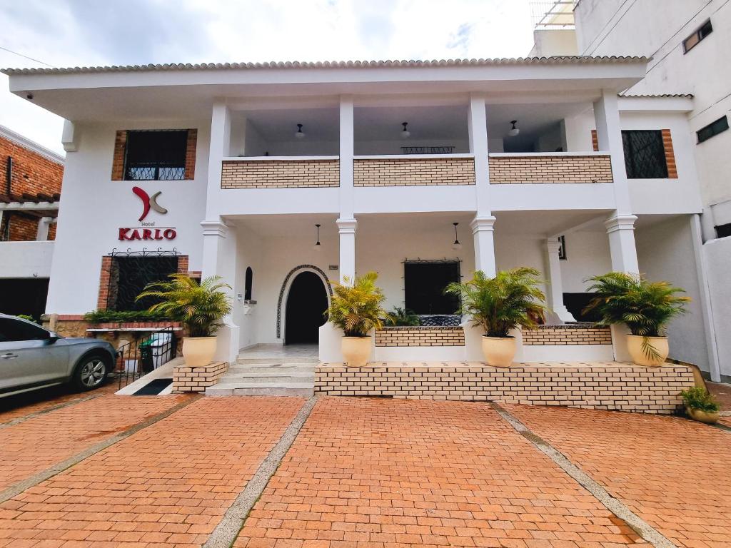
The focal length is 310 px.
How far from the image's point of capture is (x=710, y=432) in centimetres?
464

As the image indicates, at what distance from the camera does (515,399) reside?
18.4 ft

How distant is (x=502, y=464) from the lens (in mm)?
3344

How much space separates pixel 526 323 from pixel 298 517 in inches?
188

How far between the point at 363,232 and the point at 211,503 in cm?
688

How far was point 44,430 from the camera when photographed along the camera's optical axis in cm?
422

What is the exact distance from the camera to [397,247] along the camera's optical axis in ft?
29.6

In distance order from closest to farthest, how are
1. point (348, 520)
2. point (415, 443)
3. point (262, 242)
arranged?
point (348, 520), point (415, 443), point (262, 242)

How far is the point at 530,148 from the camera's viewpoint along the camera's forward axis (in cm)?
949

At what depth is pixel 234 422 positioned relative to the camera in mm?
4406

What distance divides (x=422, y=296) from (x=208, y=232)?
562 cm

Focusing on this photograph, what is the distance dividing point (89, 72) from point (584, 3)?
17936mm

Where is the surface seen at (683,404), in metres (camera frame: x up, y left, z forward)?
(-2.27, -5.55, 5.46)

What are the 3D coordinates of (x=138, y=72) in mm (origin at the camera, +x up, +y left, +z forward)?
(4333, 4885, 6715)

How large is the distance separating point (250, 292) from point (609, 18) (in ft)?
53.4

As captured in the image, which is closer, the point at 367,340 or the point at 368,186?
the point at 367,340

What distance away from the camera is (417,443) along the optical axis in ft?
12.6

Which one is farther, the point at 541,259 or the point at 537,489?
the point at 541,259

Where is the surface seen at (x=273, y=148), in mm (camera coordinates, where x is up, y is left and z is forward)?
(3739, 2759, 9328)

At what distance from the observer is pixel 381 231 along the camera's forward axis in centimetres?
862

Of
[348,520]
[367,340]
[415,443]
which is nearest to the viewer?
[348,520]

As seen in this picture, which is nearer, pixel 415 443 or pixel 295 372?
pixel 415 443

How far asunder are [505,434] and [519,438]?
0.55ft
